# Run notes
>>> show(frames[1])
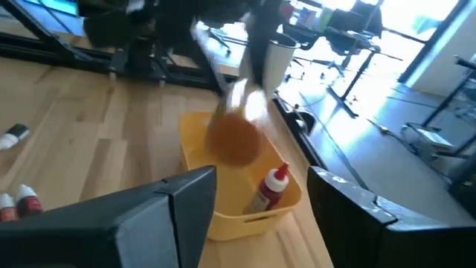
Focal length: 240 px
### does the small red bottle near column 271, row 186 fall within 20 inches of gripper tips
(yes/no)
Yes

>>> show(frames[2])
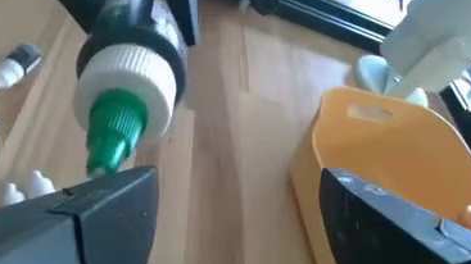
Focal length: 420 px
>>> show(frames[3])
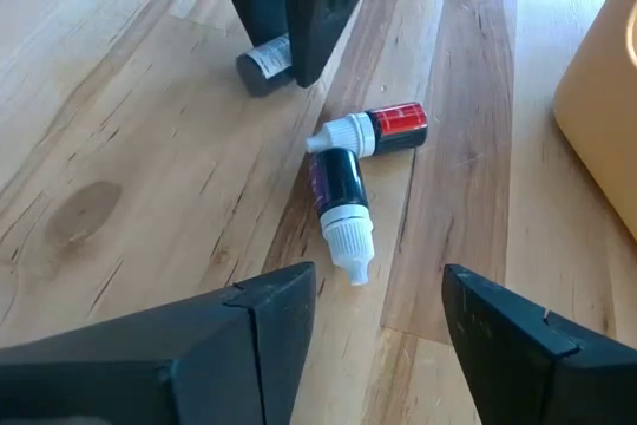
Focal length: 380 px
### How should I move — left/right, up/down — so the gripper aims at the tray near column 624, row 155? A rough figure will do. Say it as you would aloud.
Right four inches; up one inch

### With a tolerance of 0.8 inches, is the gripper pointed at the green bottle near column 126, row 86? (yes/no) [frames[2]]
No

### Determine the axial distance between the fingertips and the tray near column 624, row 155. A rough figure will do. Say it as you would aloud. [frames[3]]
Two inches

